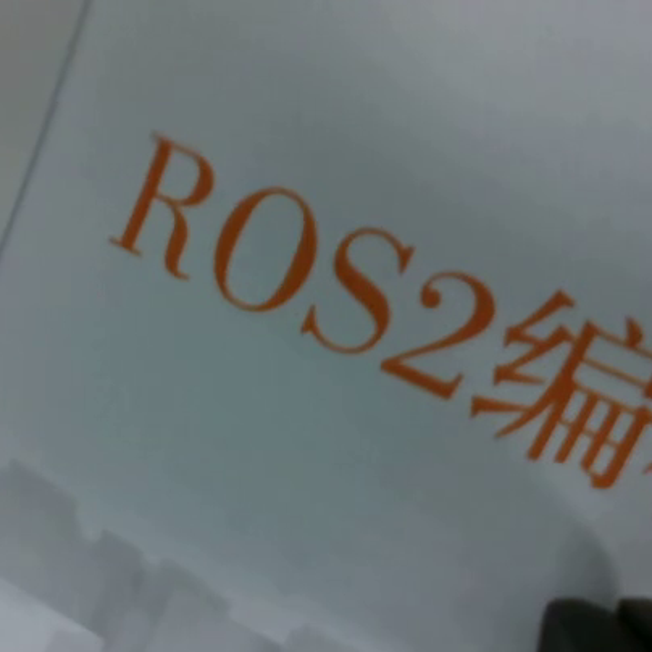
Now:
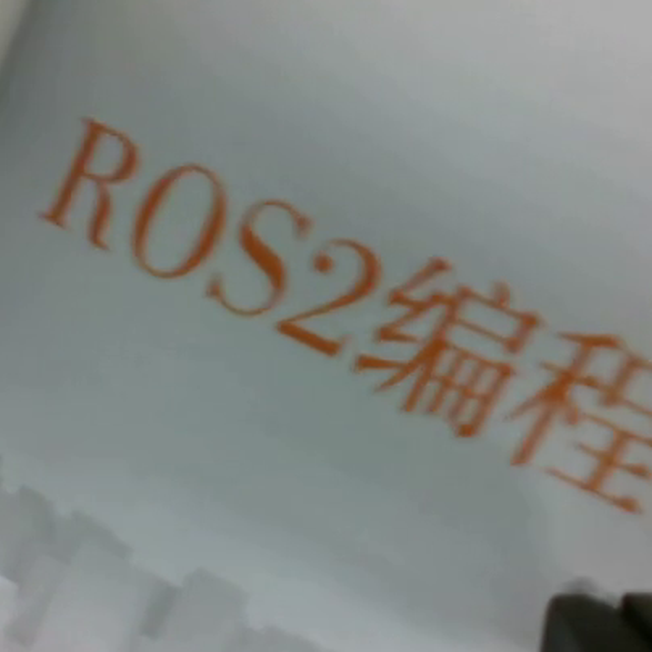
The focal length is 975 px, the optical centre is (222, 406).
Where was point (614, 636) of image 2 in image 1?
on the gripper
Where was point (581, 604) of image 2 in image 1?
on the gripper
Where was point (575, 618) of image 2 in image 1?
on the gripper
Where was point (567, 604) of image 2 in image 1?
on the gripper
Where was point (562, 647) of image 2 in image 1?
on the gripper
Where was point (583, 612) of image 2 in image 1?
on the gripper
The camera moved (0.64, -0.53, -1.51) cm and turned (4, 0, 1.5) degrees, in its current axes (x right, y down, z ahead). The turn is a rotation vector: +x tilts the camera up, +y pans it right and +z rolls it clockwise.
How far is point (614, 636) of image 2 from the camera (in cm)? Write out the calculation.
In image 1: it moves with the camera, so can't triangulate
Estimated depth: about 10.3 cm
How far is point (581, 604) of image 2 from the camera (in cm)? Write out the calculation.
In image 1: it moves with the camera, so can't triangulate
Estimated depth: about 11.3 cm
